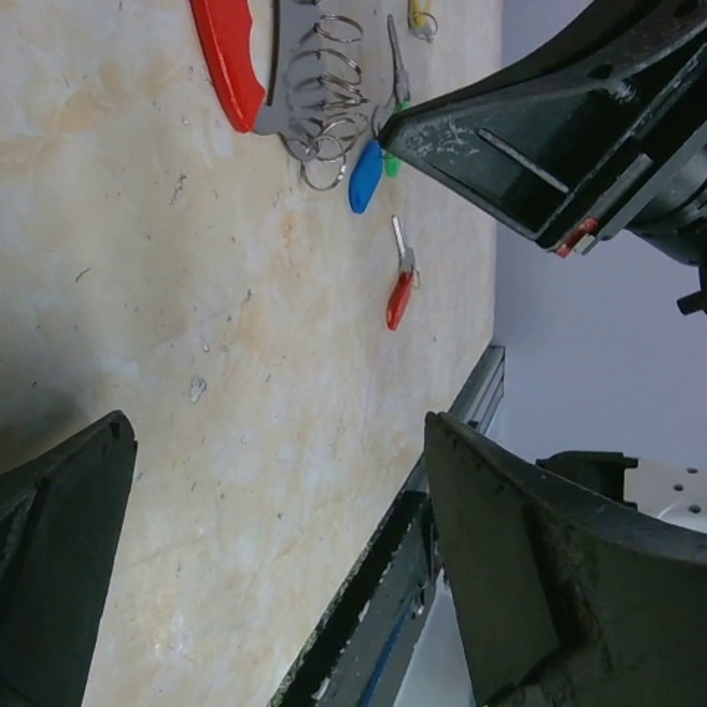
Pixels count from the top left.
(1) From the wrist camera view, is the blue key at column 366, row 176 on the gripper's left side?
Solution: nope
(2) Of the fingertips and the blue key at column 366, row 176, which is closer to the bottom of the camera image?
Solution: the fingertips
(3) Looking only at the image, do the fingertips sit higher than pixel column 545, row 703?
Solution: yep
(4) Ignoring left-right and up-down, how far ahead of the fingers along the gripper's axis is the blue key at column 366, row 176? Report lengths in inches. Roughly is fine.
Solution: about 7 in
